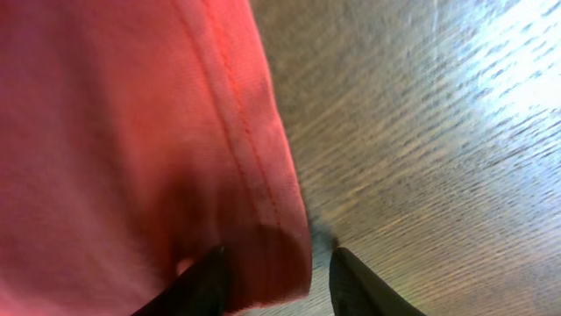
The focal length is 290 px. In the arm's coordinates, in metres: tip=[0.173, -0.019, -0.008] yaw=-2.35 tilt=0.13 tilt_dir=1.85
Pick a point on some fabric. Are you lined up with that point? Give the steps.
Fabric: at (149, 176)
Spot straight below the gripper: (277, 261)
Gap right in the image ≈ -0.037 m
Gap up in the image ≈ 0.032 m
Image right, in the arm's axes = (cos(yaw), sin(yaw)) = (cos(-2.35), sin(-2.35)) = (-0.703, -0.711)
Image up, in the arm's axes = (-sin(yaw), cos(yaw)) = (0.711, -0.703)
Move = gap right · image right + gap up · image up = -0.037 · (-0.703, -0.711) + 0.032 · (0.711, -0.703) = (0.049, 0.004) m
New position = tip + move = (0.173, -0.019) + (0.049, 0.004) = (0.222, -0.015) m
Length of the move = √(0.049² + 0.004²) = 0.049 m
Lined up (within 0.02 m)? 0.049 ≥ 0.02, so no
